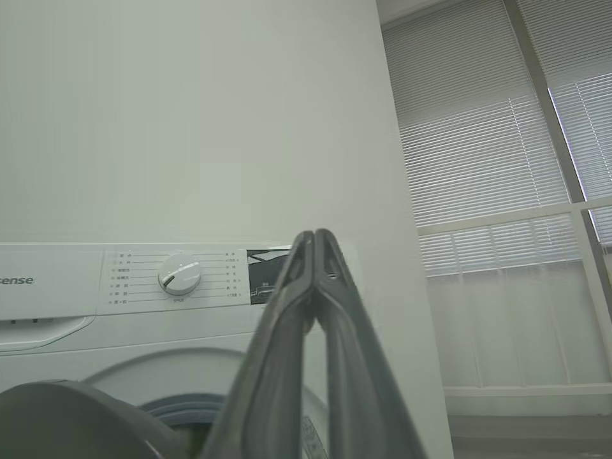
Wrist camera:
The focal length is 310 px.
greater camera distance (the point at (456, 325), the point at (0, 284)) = point at (456, 325)
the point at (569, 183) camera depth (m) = 1.5
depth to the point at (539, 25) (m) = 1.6
